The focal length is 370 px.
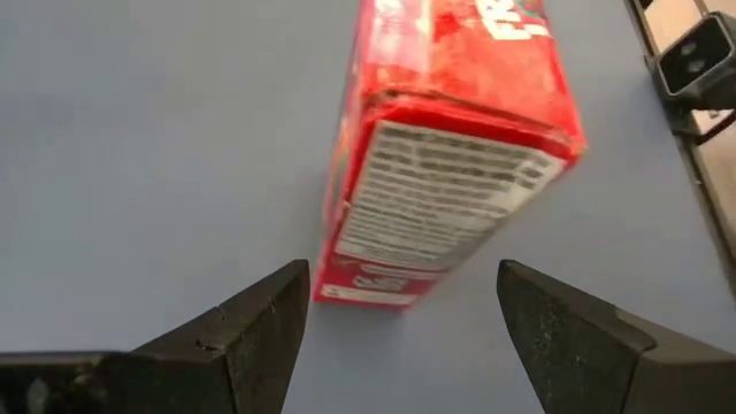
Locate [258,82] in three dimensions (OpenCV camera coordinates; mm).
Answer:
(-64, -72, 209)

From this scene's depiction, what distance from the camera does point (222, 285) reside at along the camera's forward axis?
0.16 m

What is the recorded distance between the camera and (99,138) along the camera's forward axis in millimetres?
174

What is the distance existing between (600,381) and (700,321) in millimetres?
198

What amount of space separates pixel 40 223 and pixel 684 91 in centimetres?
37.8

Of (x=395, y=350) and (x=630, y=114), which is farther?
(x=630, y=114)

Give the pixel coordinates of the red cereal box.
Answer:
(447, 150)

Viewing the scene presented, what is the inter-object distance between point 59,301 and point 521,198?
162 mm

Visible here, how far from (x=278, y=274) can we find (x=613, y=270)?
192 mm

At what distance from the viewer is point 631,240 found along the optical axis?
216 millimetres

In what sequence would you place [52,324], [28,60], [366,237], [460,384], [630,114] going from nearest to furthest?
[366,237] < [52,324] < [460,384] < [28,60] < [630,114]

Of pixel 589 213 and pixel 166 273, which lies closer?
pixel 166 273

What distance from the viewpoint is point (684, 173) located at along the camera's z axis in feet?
0.83

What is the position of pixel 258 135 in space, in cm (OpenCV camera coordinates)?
(-5.9, -3.9, 19.3)

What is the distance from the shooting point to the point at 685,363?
50 millimetres

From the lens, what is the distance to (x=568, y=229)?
20.9cm

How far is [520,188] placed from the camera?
73 mm

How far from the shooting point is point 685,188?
0.808 feet
